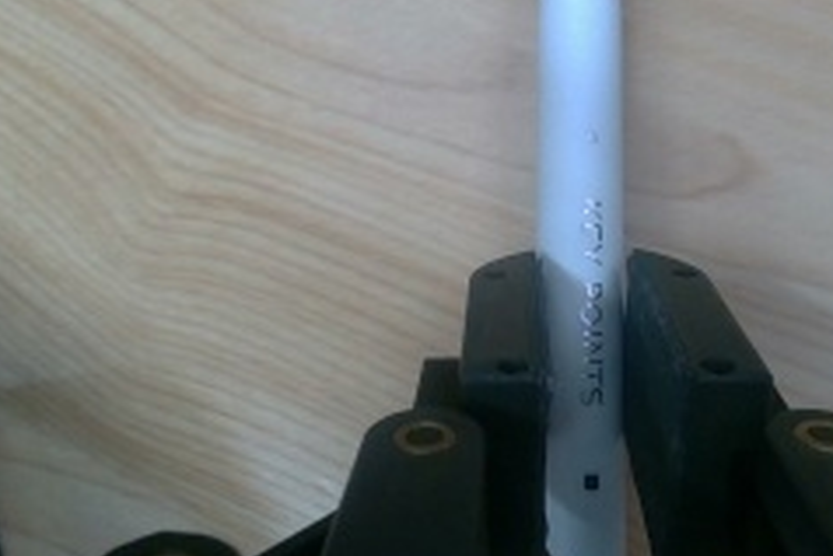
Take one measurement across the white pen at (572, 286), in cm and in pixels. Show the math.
Physical size ~ 1.0 cm
Edges: (540, 286), (621, 286)
Size in the image = 621 - 540 = 81 px
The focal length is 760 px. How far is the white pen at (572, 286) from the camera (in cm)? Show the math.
Depth = focal length * physical size / size in the image = 760 * 1.0 / 81 = 9.4 cm
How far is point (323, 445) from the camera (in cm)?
12.3
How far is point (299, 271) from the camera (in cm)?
13.0
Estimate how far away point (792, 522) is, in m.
0.064
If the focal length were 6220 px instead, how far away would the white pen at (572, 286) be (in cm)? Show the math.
Depth = focal length * physical size / size in the image = 6220 * 1.0 / 81 = 76.8 cm
